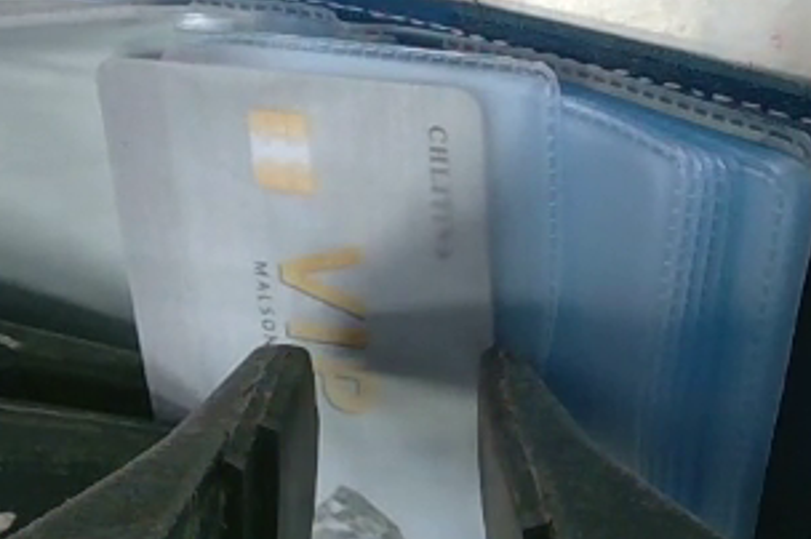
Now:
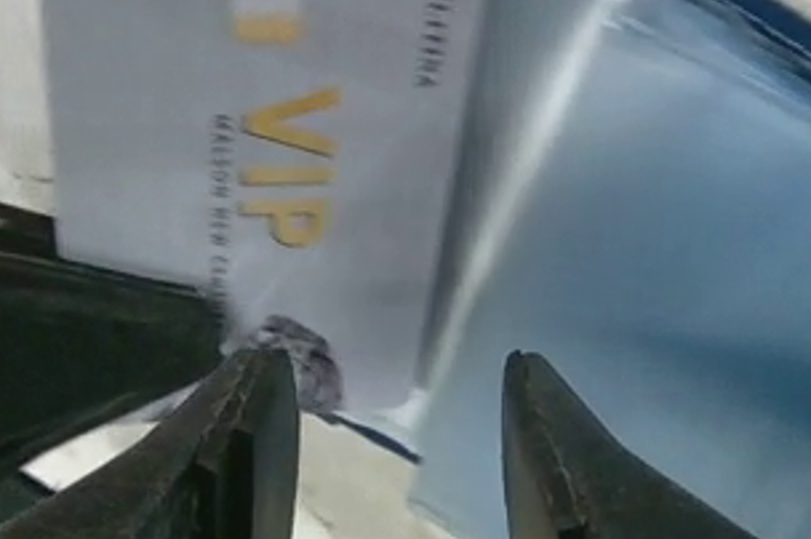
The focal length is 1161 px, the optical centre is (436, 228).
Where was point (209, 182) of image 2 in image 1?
moved
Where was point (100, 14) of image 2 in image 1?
moved
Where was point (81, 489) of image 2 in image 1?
on the gripper
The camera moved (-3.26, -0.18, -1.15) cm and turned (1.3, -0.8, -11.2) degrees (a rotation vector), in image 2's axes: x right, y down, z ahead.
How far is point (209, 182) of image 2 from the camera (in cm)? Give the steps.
Same point in image 1: it moved, so can't triangulate
Depth ≈ 15.6 cm
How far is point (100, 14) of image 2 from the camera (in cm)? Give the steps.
Same point in image 1: it moved, so can't triangulate
Depth ≈ 13.9 cm
